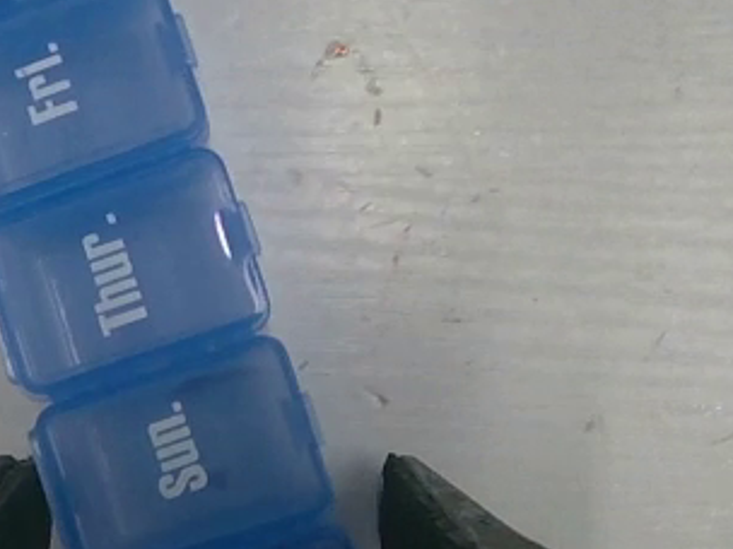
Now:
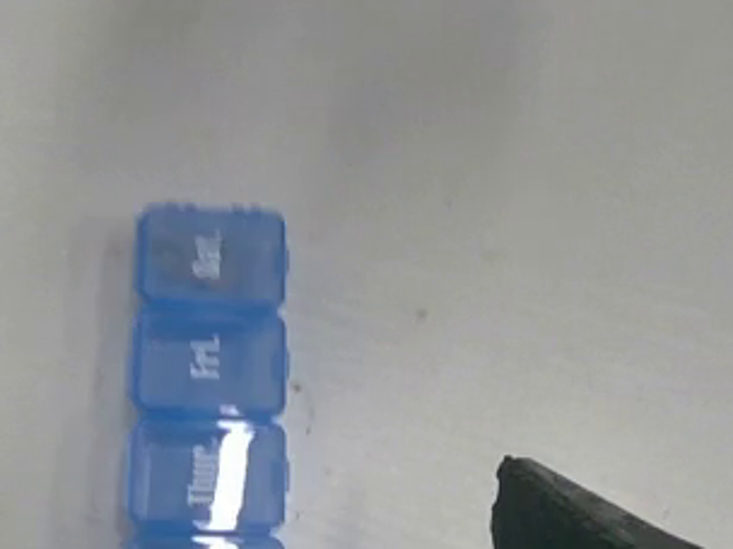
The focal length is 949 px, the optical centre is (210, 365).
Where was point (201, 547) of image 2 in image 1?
[153, 395]
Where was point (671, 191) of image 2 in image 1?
out of view
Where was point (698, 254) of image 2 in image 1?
out of view
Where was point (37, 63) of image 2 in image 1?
out of view
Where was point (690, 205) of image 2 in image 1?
out of view
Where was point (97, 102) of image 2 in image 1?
out of view
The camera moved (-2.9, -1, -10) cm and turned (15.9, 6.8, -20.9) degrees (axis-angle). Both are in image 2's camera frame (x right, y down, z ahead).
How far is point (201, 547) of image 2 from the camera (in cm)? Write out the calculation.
Same point in image 1: (153, 395)
Lens distortion: small
With the camera's turn undone = (153, 395) rotated by (-15.9, -6.8, 20.9) degrees = (-22, 619)
Parallax in x = -22 - 201 = -223 px
Pixels from centre = -22 - 210 = -232 px
Depth = (focal length · move right - pixels from centre · move ahead) / parallax = (949 · (-2.9) - (-232) · (-10)) / (-223) = (-2752.1 - 2320) / (-223) = -5072.1 / (-223) = 22.7 cm
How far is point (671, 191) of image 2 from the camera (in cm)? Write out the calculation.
Same point in image 1: out of view, so can't triangulate
Depth by eye ≈ 28.9 cm
